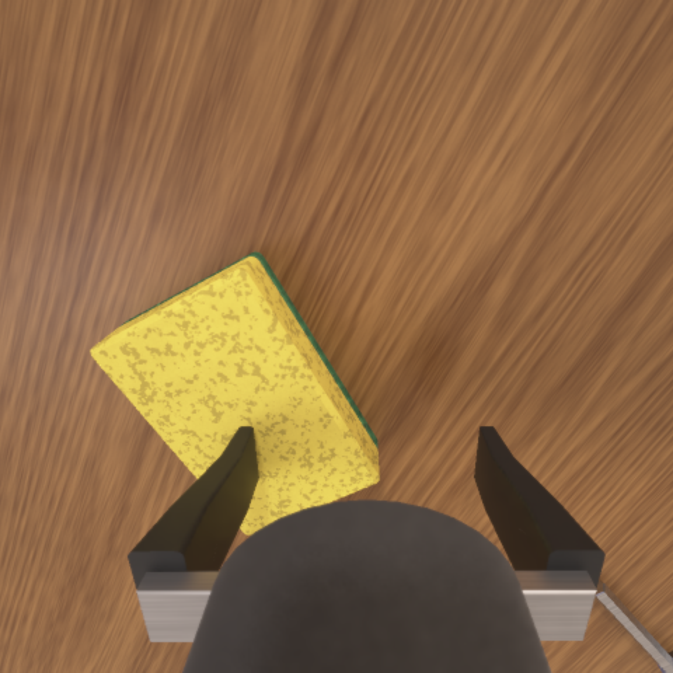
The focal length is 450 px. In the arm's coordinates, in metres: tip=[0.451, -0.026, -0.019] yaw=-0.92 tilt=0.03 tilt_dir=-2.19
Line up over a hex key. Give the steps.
Hex key: at (651, 644)
Spot straight below the gripper: (365, 410)
Offset right in the picture: about 0.151 m
Offset up in the picture: about -0.144 m
Picture right, in the arm's axes = (cos(yaw), sin(yaw)) = (cos(-0.92), sin(-0.92)) = (0.606, -0.796)
Picture up, in the arm's axes = (-sin(yaw), cos(yaw)) = (0.796, 0.606)
Move = offset right * picture right + offset up * picture up = 0.151 * (0.606, -0.796) + (-0.144) * (0.796, 0.606) = (-0.023, -0.207) m
New position = tip + move = (0.451, -0.026) + (-0.023, -0.207) = (0.428, -0.233) m
Distance to move = sqrt((-0.023)^2 + (-0.207)^2) = 0.208 m
Lined up before moving (within 0.02 m)? 0.208 >= 0.02, so no
